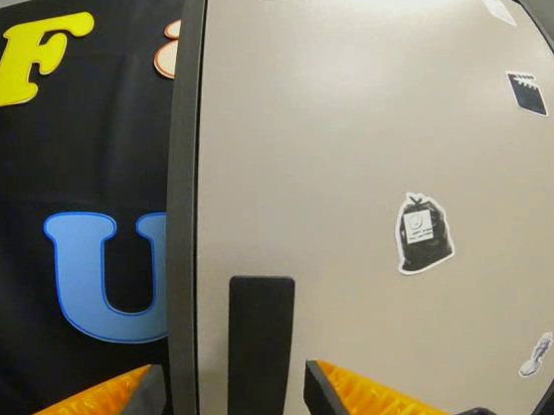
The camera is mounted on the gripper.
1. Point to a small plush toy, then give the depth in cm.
not in view
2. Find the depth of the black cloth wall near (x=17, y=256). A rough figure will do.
roughly 45 centimetres
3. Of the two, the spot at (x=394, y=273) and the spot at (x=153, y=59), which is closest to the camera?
the spot at (x=394, y=273)
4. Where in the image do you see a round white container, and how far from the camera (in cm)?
round white container not found
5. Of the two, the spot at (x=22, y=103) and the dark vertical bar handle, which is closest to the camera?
the dark vertical bar handle
